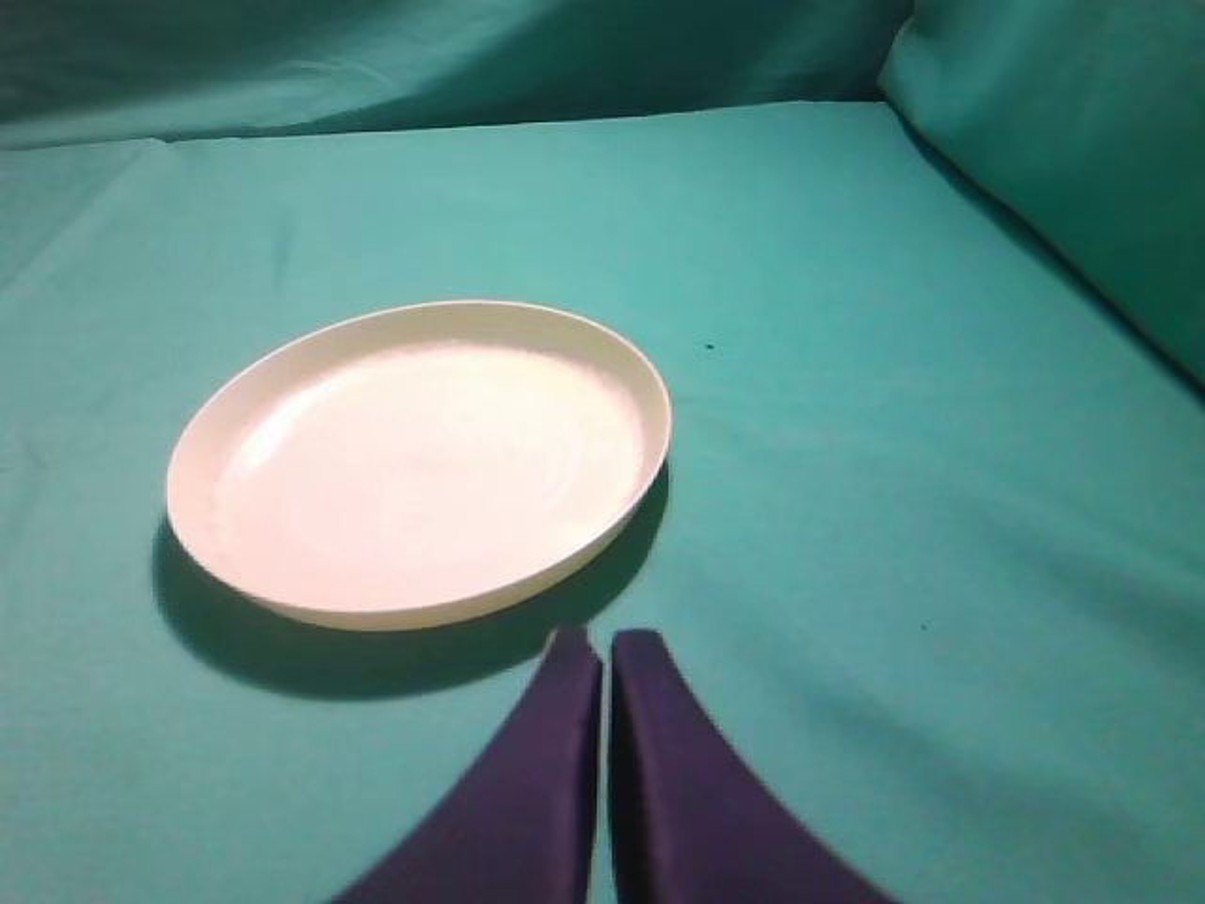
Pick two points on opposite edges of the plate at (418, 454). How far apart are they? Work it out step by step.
Actual span ≈ 17.3 cm
Opposite edges: (166, 506), (671, 426)
Apparent span = √((671 - 166)² + (506 - 426)²) = 511 px
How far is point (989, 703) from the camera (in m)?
0.263
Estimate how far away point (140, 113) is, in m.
0.620
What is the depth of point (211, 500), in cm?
32.8
